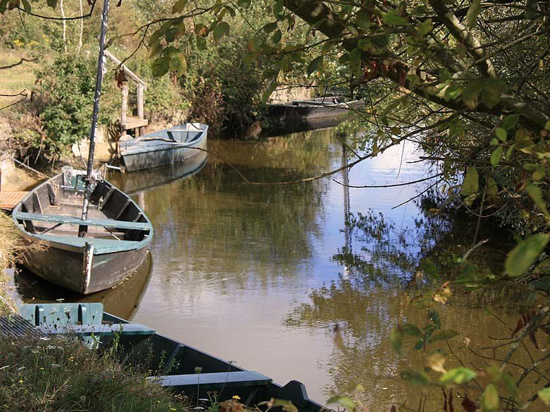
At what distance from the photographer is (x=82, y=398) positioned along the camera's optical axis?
3.18 m

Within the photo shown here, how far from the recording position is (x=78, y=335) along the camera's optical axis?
4742mm

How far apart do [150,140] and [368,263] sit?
10.0m

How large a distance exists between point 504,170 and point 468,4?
3.36m

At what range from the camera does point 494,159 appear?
4.96 feet

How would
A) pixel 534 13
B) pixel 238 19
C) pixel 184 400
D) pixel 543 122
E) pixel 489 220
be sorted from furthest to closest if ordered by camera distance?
1. pixel 238 19
2. pixel 489 220
3. pixel 184 400
4. pixel 534 13
5. pixel 543 122

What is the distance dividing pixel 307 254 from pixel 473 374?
10.00 m

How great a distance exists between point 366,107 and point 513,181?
149cm

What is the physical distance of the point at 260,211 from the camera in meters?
13.6

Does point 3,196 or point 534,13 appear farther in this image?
point 3,196

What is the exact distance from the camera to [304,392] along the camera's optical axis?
4.11m

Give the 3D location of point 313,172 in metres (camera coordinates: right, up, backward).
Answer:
(1.01, 0.88, -17.93)

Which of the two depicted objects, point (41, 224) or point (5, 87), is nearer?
point (41, 224)

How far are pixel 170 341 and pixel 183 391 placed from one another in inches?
42.6

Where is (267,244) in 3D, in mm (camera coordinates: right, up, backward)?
(-122, -655, -11390)

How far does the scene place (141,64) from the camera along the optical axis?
21956 mm

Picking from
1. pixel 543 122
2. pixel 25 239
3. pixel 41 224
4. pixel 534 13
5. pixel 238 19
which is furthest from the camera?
pixel 238 19

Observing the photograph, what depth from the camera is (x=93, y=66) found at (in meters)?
16.1

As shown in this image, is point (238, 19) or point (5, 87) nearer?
point (5, 87)

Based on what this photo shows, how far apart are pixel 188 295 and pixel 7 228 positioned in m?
2.43

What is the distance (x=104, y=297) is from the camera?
8.96 metres

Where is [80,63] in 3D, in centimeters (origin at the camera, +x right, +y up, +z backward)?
(-459, 337, -1595)

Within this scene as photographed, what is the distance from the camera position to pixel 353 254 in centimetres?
1086
